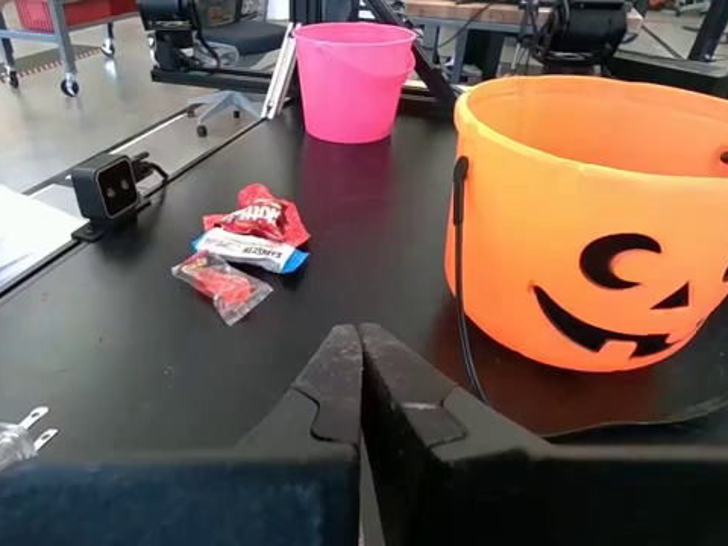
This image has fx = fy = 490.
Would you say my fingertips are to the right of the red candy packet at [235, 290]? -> yes
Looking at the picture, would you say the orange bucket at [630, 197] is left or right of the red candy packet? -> right
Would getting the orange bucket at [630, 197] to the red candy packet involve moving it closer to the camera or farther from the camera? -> farther
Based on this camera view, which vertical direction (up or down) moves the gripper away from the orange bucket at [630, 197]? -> down
